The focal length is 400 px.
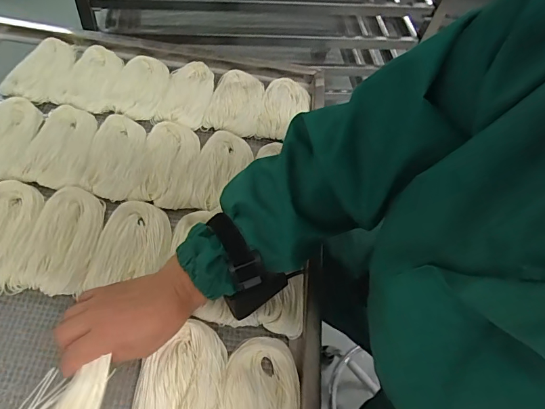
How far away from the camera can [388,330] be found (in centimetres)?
36.8

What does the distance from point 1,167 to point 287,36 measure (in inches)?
33.09

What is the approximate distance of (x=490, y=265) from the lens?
285 mm

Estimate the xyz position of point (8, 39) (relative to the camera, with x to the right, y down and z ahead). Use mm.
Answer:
(-463, -290, 668)

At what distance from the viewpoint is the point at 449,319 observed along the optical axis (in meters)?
0.31

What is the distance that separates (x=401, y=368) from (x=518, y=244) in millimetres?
144

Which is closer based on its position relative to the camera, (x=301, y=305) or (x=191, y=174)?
(x=301, y=305)

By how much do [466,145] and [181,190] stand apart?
0.37 metres

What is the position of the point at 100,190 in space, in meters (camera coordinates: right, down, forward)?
(-0.229, -0.018, 0.517)

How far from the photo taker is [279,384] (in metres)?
0.43

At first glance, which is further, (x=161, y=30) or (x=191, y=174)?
(x=161, y=30)

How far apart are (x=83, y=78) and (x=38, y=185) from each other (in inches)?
8.49

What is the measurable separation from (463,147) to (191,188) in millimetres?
358

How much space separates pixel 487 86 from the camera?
0.846 ft

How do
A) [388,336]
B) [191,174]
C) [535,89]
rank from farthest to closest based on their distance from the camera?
[191,174] > [388,336] > [535,89]

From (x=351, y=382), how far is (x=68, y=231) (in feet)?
2.89

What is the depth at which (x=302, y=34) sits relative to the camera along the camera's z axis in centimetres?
113.5

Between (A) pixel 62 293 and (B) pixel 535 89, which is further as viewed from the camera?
(A) pixel 62 293

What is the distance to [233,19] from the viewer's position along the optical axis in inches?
39.53

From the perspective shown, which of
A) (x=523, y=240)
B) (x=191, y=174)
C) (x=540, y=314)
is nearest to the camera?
(x=540, y=314)

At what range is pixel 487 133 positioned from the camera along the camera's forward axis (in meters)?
0.26

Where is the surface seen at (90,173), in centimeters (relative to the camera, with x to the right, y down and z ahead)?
(-25.0, -4.2, 53.1)

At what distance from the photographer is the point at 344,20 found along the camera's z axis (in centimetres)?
117.9
